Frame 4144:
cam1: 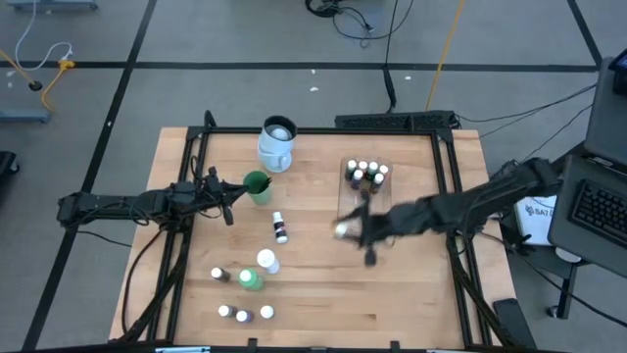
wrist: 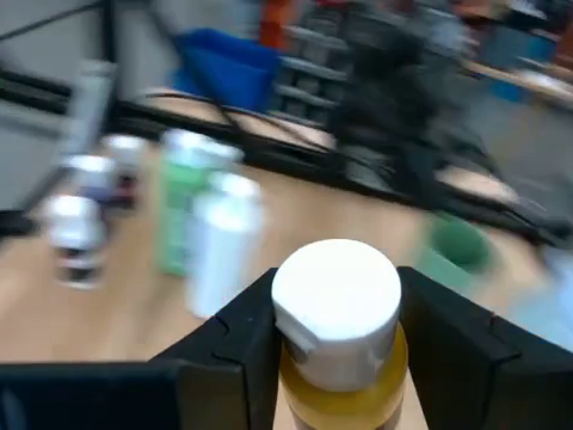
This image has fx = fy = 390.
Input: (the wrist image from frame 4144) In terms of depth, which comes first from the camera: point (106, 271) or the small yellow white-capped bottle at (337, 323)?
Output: small yellow white-capped bottle at (337, 323)
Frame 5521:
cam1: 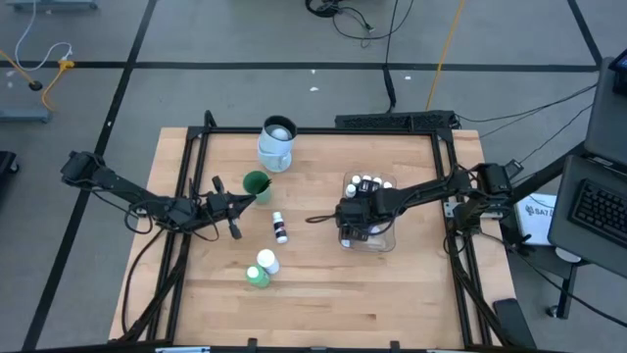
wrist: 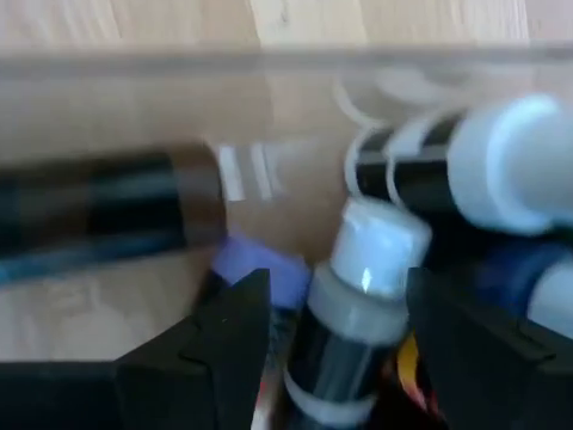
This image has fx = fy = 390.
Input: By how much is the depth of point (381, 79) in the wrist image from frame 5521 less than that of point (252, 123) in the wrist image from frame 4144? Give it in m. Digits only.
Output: 0.552
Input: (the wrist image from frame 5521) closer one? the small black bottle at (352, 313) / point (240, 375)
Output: point (240, 375)
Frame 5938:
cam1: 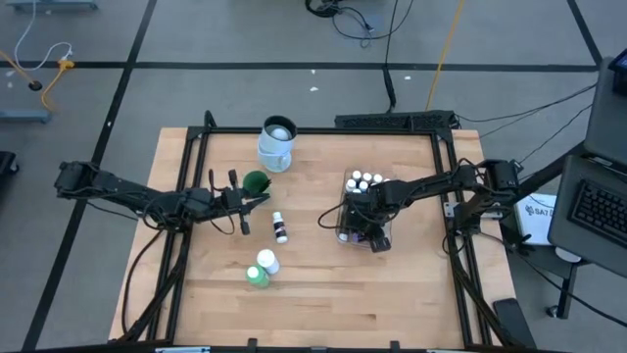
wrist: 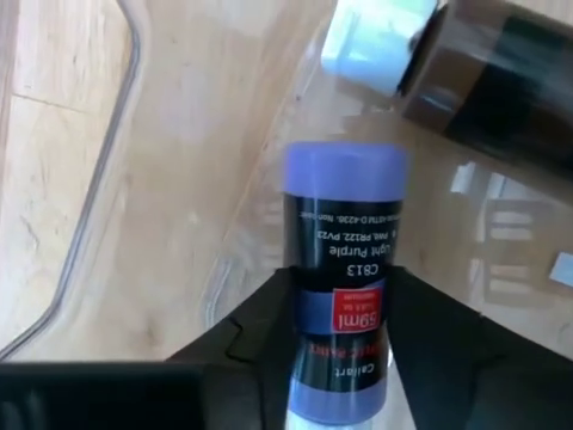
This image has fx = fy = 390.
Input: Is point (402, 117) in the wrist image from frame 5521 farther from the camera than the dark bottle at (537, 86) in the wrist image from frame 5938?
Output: yes
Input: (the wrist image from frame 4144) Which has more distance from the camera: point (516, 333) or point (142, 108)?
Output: point (142, 108)
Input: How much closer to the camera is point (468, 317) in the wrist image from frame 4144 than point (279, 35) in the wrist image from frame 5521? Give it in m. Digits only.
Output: 0.070
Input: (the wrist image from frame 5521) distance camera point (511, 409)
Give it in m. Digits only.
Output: 0.060
